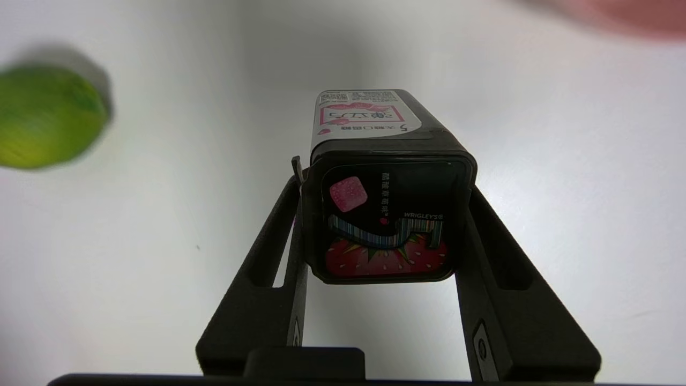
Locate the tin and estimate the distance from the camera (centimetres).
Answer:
(383, 214), 10.1 cm
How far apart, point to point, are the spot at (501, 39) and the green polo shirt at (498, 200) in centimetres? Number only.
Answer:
not in frame
